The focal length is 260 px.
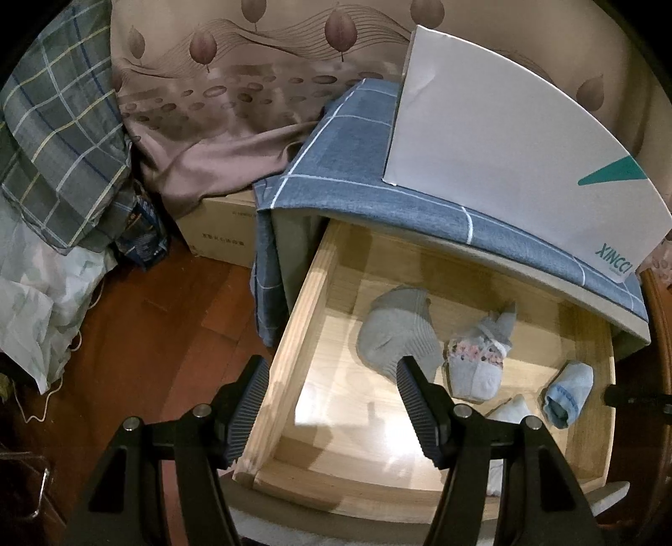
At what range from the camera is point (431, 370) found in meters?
0.224

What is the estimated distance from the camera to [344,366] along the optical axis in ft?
0.794

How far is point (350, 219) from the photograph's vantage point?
157mm

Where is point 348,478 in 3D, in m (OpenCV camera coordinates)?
(0.015, 0.171, 0.188)

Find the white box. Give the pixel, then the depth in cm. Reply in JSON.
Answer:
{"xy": [503, 147], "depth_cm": 11.6}

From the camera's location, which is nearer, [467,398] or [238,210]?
[467,398]

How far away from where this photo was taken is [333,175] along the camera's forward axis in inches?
6.58

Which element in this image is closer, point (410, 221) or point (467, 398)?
point (410, 221)

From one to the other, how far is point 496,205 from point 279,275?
198mm

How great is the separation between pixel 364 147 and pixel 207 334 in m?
0.547

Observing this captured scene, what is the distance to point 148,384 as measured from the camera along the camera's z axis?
1.591 ft

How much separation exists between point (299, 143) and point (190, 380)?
583 millimetres

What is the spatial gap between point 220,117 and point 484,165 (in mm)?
562

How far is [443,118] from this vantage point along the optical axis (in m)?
0.117

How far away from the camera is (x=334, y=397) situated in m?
0.226

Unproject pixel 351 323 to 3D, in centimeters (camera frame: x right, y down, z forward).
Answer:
(2.0, 3.6, 26.5)

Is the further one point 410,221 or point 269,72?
point 269,72

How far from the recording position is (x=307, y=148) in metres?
0.190
